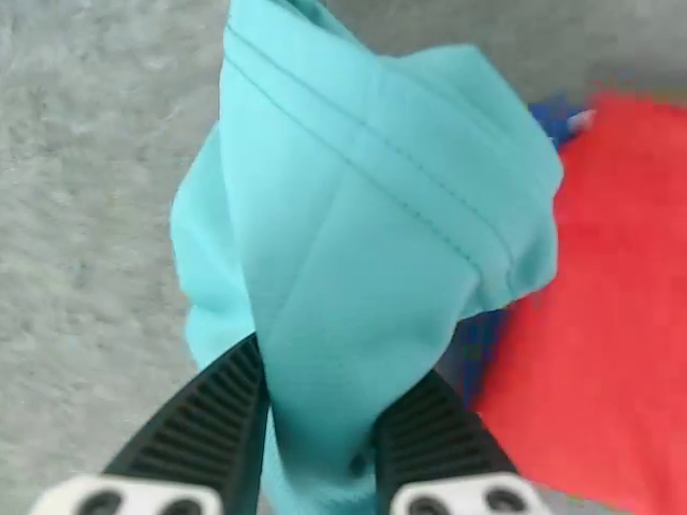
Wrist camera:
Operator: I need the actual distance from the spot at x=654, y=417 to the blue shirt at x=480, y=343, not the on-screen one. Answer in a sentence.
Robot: The segment joining the spot at x=654, y=417 and the blue shirt at x=480, y=343 has a length of 8.2 cm.
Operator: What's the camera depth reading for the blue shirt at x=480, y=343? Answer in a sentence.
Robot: The estimated depth of the blue shirt at x=480, y=343 from the camera is 21.7 cm.
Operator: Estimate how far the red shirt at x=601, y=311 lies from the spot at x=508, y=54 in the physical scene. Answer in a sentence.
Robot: The spot at x=508, y=54 and the red shirt at x=601, y=311 are 12.2 cm apart.
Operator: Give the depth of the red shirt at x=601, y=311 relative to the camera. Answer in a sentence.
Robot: The distance from the camera to the red shirt at x=601, y=311 comes out to 20.9 cm.
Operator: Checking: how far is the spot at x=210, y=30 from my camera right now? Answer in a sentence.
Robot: The distance between the lens and the spot at x=210, y=30 is 21.9 cm.
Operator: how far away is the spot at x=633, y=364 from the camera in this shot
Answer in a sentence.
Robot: The picture puts the spot at x=633, y=364 at a depth of 21.1 cm.
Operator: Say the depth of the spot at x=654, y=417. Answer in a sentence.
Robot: Measured from the camera, the spot at x=654, y=417 is 21.3 cm away.
